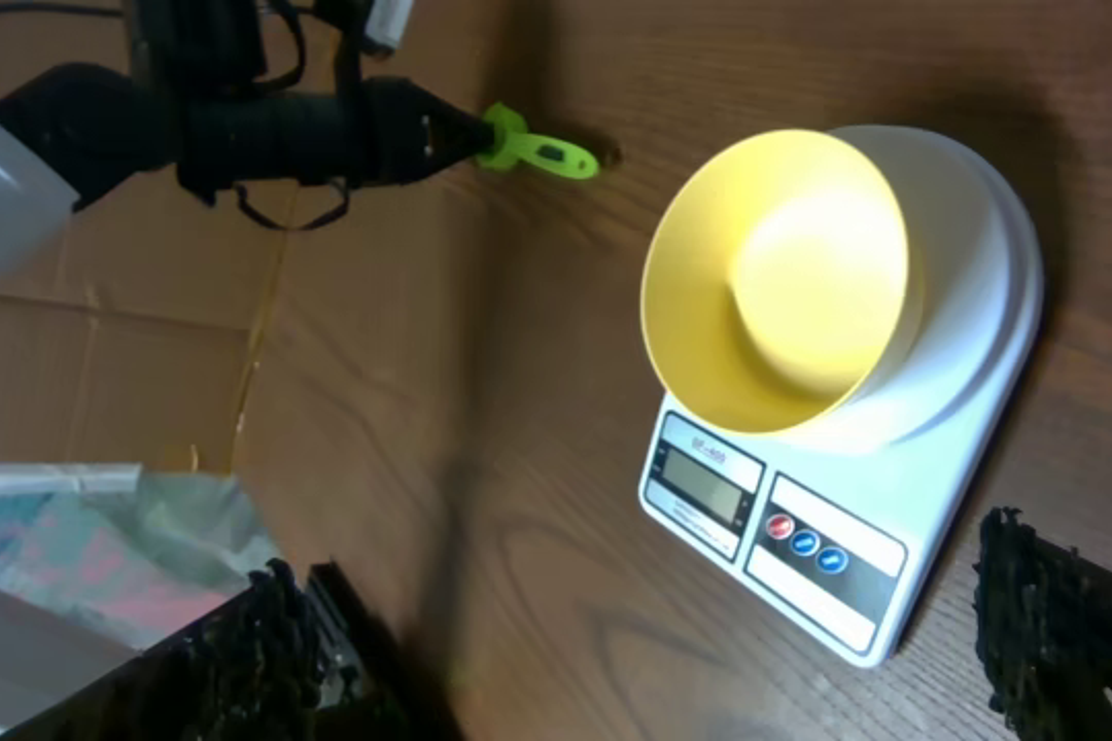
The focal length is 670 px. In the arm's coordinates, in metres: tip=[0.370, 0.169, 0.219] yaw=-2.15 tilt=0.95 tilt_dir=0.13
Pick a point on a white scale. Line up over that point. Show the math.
White scale: pixel (816, 507)
Going straight down, the gripper lands at: (1017, 559)
Gap right in the picture ≈ -0.074 m
Gap up in the picture ≈ 0.021 m
Picture right, in the arm's axes = (cos(yaw), sin(yaw)) = (cos(-2.15), sin(-2.15)) = (-0.547, -0.837)
Picture up, in the arm's axes = (-sin(yaw), cos(yaw)) = (0.837, -0.547)
Move = gap right * picture right + gap up * picture up = -0.074 * (-0.547, -0.837) + 0.021 * (0.837, -0.547) = (0.058, 0.050) m
Target = tip + move = (0.370, 0.169) + (0.058, 0.050) = (0.428, 0.219) m
Distance to move = sqrt(0.058^2 + 0.050^2) = 0.077 m
Lined up before moving (within 0.02 m)? 0.077 >= 0.02, so no
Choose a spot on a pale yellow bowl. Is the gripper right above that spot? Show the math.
Pale yellow bowl: pixel (779, 295)
Going straight down, the gripper lands at: (1017, 559)
Gap right in the picture ≈ -0.072 m
Gap up in the picture ≈ 0.114 m
Picture right, in the arm's axes = (cos(yaw), sin(yaw)) = (cos(-2.15), sin(-2.15)) = (-0.547, -0.837)
Picture up, in the arm's axes = (-sin(yaw), cos(yaw)) = (0.837, -0.547)
Move = gap right * picture right + gap up * picture up = -0.072 * (-0.547, -0.837) + 0.114 * (0.837, -0.547) = (0.135, -0.002) m
Target = tip + move = (0.370, 0.169) + (0.135, -0.002) = (0.505, 0.167) m
Distance to move = sqrt(0.135^2 + (-0.002)^2) = 0.135 m
Lined up (within 0.02 m)? 0.135 >= 0.02, so no
